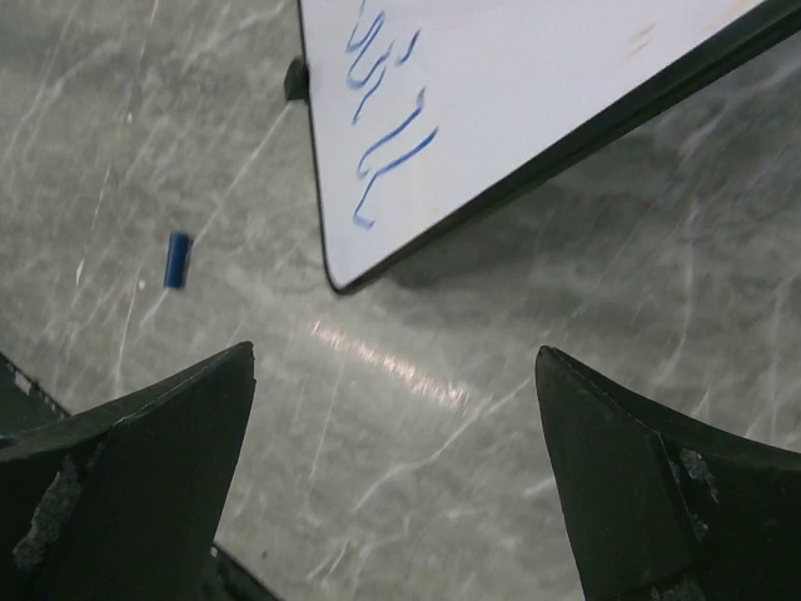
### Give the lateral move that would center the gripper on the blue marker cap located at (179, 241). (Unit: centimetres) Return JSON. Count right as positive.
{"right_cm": -16.4}

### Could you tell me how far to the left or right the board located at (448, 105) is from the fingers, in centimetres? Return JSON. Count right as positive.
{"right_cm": 1.7}

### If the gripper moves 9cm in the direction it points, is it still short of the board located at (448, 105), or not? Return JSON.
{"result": false}

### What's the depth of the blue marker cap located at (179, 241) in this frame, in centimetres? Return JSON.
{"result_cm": 35.8}

